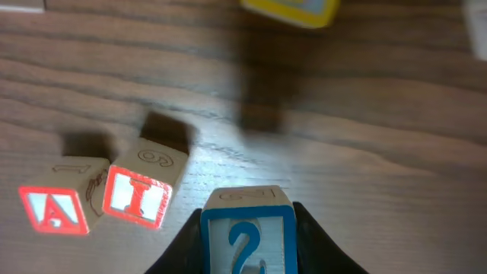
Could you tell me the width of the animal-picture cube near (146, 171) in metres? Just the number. 0.030
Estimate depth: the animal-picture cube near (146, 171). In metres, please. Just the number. 0.114
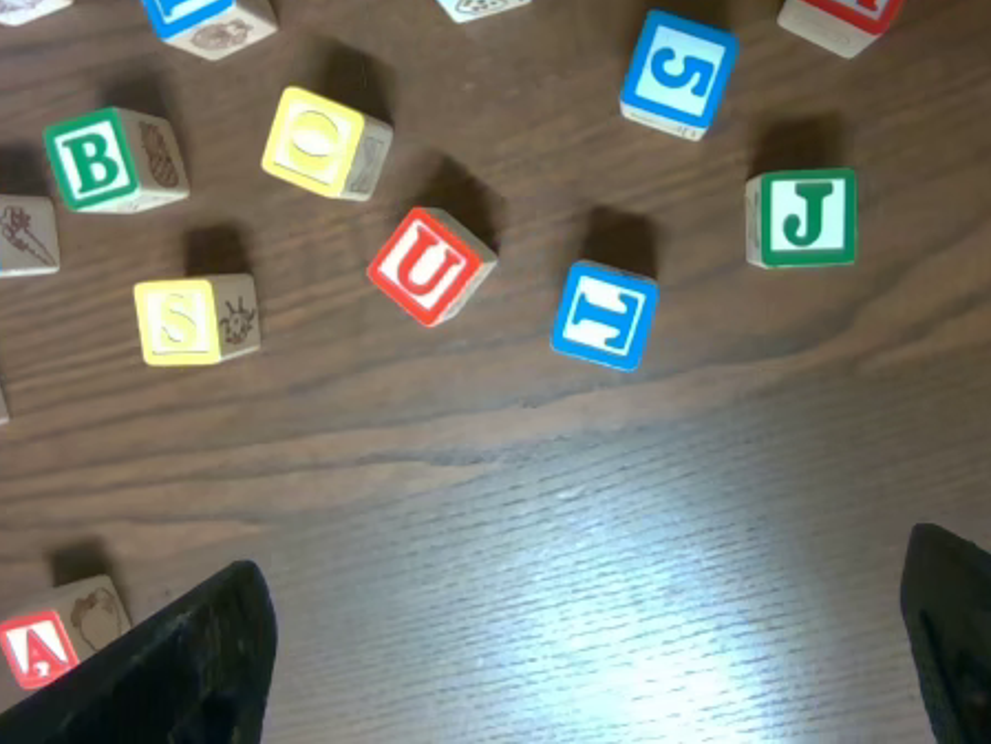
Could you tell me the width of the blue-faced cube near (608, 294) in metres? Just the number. 0.031
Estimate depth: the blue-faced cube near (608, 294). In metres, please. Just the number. 0.238
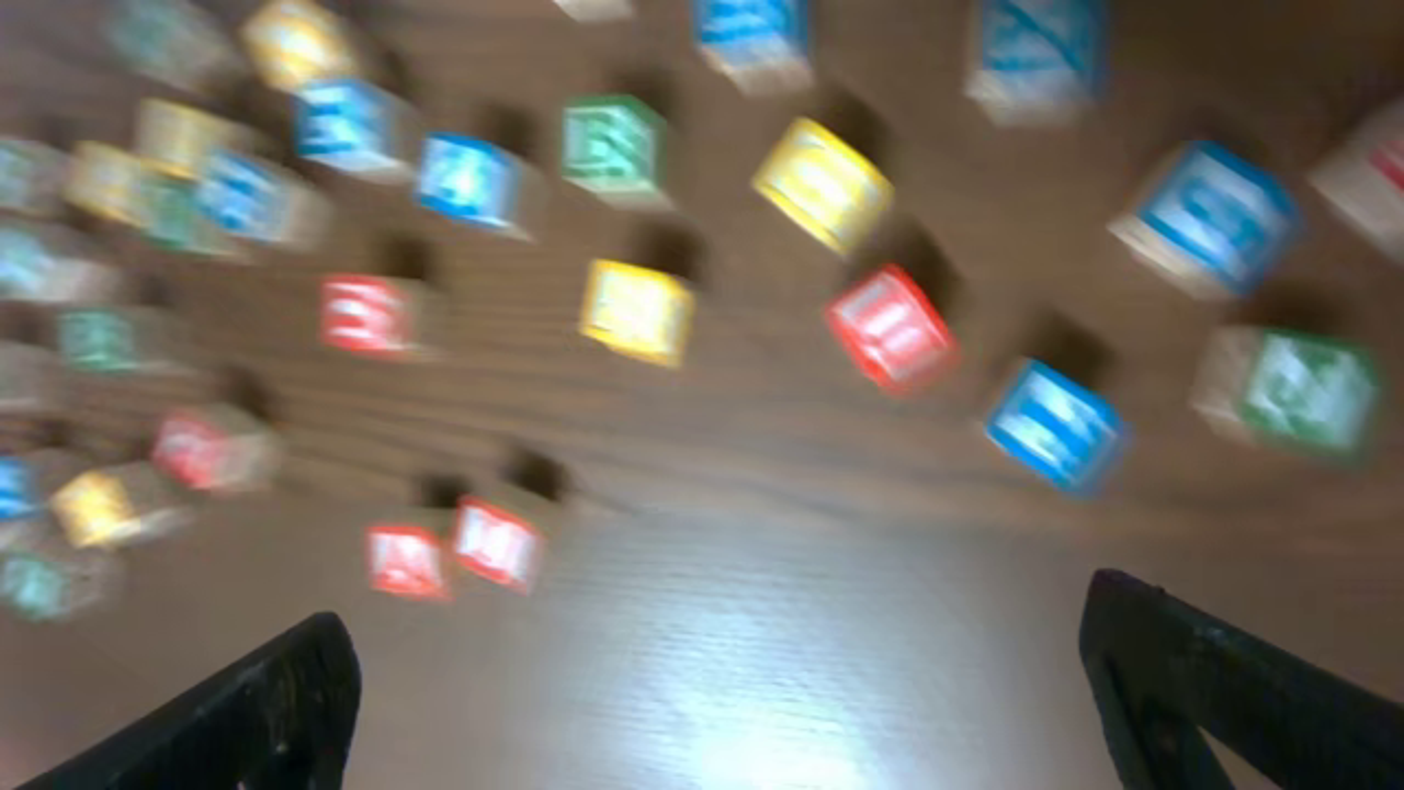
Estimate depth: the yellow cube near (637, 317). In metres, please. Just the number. 0.268
